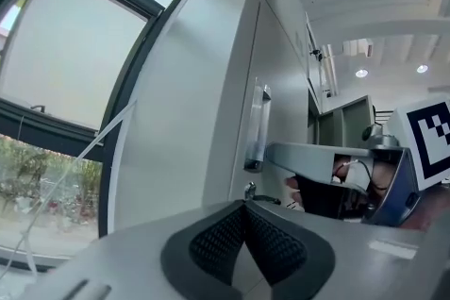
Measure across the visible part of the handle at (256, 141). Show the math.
True size ≈ 10.6 cm
Edge pixels: (253, 172), (263, 86)
Apparent size = √((263 - 253)² + (172 - 86)²) = 87 px
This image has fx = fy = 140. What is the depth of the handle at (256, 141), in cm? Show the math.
Distance from the camera = focal length · true size / apparent size = 140 · 10.6 / 87 = 17.1 cm
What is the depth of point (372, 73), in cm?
390.2
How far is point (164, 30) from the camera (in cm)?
60.6
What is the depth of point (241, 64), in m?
0.145
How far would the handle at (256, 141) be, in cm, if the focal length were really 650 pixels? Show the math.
Distance from the camera = focal length · true size / apparent size = 650 · 10.6 / 87 = 79.2 cm
